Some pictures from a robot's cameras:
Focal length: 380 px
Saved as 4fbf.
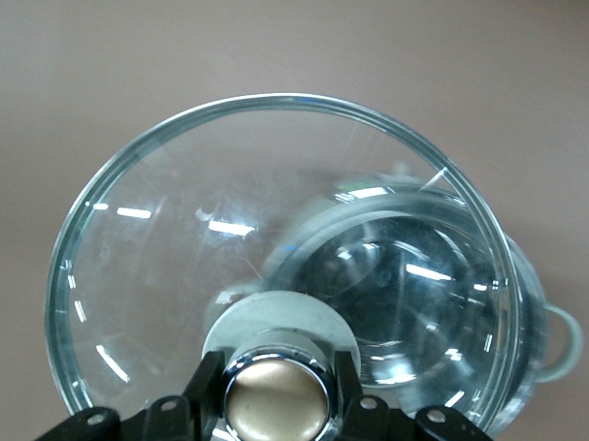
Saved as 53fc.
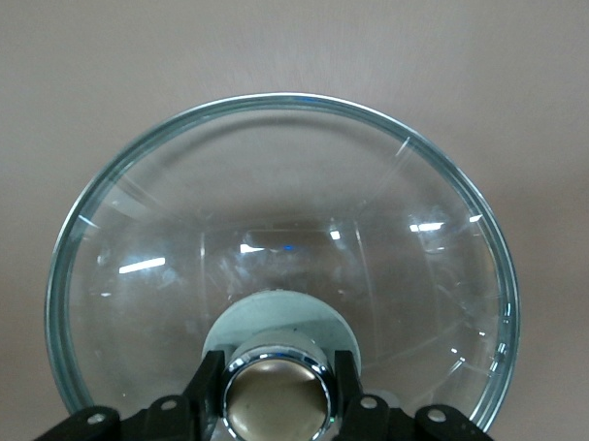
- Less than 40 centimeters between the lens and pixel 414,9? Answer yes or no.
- Yes
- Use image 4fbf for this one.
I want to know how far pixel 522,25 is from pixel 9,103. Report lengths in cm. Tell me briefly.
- About 54.1 centimeters apart.
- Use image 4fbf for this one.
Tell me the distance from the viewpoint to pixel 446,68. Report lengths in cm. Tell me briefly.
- The depth is 38.4 centimeters.
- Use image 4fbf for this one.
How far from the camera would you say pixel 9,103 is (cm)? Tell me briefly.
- The depth is 41.3 centimeters.
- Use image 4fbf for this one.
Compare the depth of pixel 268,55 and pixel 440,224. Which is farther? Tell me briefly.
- Pixel 268,55 is deeper.
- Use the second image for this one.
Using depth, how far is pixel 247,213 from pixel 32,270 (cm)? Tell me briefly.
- ~12.9 centimeters
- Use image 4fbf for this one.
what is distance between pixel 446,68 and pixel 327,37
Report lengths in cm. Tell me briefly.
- Around 12.6 centimeters.
